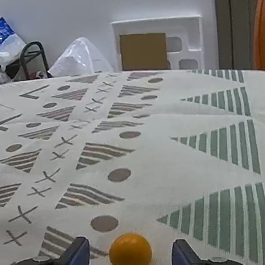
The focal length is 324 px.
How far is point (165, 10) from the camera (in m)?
1.45
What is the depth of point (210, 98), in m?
0.33
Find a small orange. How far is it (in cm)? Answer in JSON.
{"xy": [130, 254], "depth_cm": 17.4}
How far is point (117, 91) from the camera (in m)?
0.38
